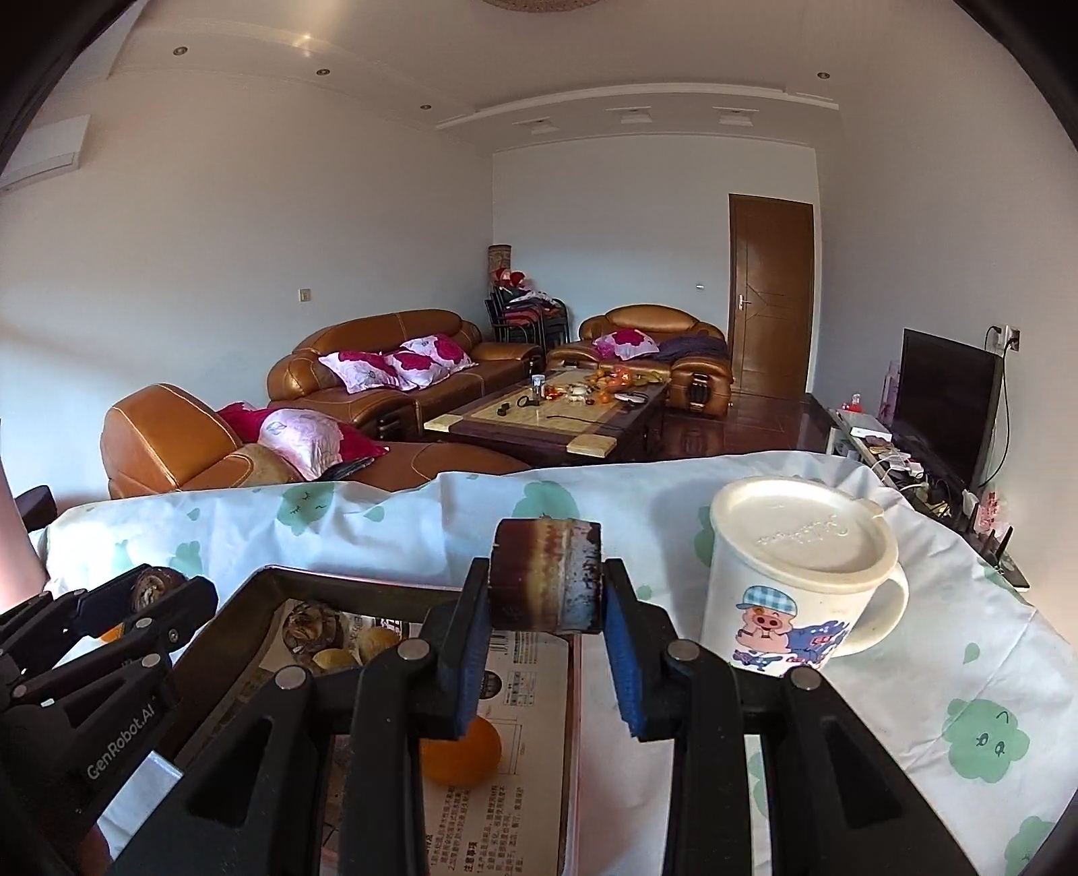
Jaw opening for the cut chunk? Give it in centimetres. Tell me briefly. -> The breadth of the cut chunk is about 3.0 centimeters.
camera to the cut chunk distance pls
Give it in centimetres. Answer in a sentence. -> The distance between the camera and the cut chunk comes out to 10.6 centimeters.
